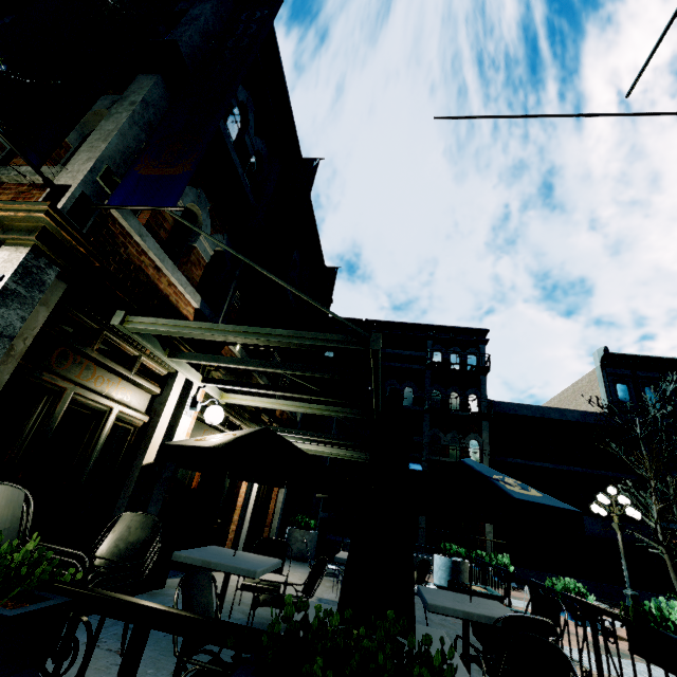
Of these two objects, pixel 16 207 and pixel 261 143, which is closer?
pixel 16 207

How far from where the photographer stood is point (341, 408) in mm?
5906

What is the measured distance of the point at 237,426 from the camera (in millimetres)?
7988

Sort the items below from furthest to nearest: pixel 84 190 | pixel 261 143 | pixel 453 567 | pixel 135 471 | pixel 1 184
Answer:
pixel 453 567
pixel 261 143
pixel 135 471
pixel 1 184
pixel 84 190

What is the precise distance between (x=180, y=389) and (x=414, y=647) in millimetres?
5005

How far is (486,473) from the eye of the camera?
439 cm

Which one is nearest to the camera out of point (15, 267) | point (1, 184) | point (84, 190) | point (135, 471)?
point (15, 267)

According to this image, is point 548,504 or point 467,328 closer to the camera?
point 548,504

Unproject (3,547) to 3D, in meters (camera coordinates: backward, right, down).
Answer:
(-1.65, -1.63, 1.02)

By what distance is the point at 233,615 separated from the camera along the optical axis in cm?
495

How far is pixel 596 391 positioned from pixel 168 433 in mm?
27946

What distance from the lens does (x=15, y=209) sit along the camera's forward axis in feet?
9.50

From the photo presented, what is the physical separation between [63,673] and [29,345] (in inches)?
105

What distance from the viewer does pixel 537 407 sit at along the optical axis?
20.2 metres

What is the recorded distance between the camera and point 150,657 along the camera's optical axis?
3381 mm

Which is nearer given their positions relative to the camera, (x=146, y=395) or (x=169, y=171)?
(x=169, y=171)

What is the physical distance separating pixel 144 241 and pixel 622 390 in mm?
27030

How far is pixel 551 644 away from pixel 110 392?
5.06 m

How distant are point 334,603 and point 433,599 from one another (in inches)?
131

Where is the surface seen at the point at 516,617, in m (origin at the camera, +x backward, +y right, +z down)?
(-3.24, 1.71, 2.67)

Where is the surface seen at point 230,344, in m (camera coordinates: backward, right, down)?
(-5.94, -1.90, 0.10)

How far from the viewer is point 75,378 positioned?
151 inches

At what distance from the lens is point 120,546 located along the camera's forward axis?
369 centimetres
